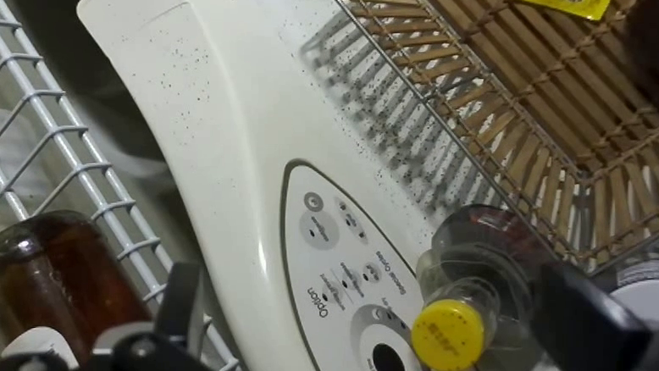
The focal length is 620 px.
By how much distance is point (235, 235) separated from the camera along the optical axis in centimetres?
48.6

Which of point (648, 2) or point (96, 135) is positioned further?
point (96, 135)

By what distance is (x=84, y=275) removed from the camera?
267 mm

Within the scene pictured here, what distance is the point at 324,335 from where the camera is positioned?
1.519 feet

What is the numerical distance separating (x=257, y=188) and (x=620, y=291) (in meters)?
0.26

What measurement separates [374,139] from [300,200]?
102 millimetres

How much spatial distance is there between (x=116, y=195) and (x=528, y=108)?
13.28 inches

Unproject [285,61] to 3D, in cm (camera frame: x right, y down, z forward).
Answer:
(-4.1, -11.3, 57.2)

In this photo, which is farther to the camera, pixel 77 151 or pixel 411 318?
pixel 411 318

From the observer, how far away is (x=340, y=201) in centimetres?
52.9

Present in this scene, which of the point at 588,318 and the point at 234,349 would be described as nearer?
the point at 588,318

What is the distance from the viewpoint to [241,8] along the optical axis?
57.2cm

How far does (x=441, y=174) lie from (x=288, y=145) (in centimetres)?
13.4

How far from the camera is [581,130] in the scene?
1.647 ft

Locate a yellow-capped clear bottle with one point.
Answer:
(450, 336)

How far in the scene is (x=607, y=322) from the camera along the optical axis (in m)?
0.13

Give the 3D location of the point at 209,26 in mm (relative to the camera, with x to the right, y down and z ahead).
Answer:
(-105, -138, 538)

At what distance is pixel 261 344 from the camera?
0.45 metres
